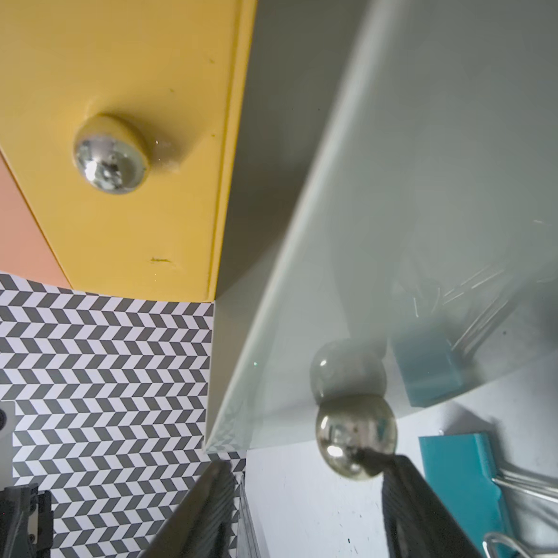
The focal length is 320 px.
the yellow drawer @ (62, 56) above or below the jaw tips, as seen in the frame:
Above.
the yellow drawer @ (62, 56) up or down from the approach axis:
Up.
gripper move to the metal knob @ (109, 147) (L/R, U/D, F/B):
Left 5.1 cm / up 8.0 cm / forward 3.0 cm.
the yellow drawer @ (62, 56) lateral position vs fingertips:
Left 5.6 cm.
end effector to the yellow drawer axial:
2.6 cm.
